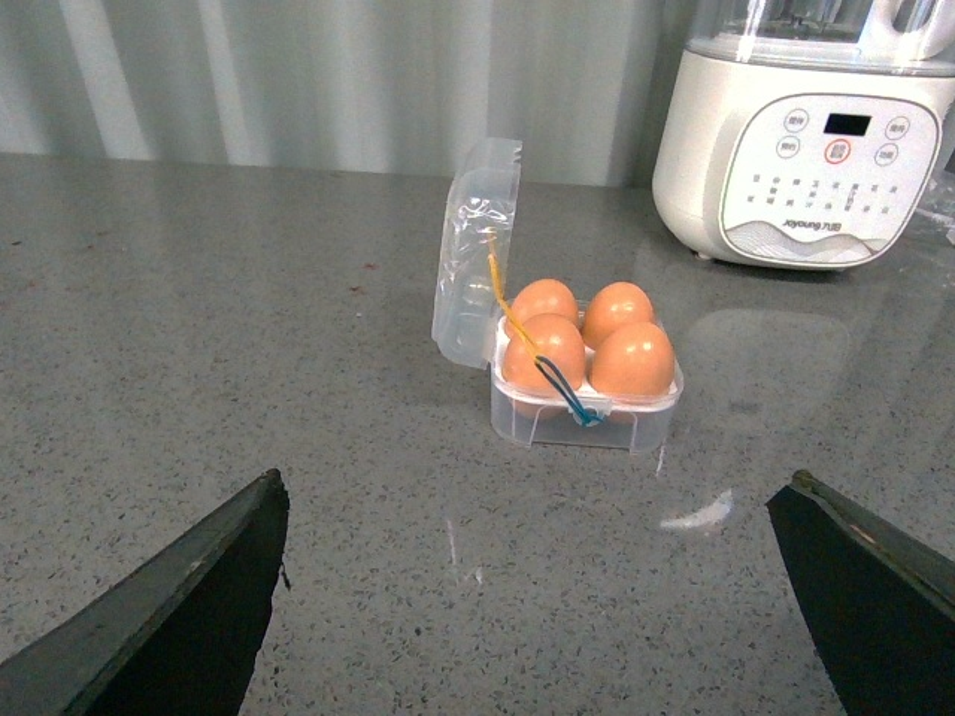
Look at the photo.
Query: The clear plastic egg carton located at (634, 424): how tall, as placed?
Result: around 0.033 m
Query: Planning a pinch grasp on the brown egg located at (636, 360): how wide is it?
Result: around 0.040 m
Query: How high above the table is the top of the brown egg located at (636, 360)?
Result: around 0.061 m
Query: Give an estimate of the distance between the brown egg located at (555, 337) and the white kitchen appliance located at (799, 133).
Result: around 0.297 m
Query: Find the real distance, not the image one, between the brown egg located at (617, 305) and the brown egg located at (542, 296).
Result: around 0.042 m
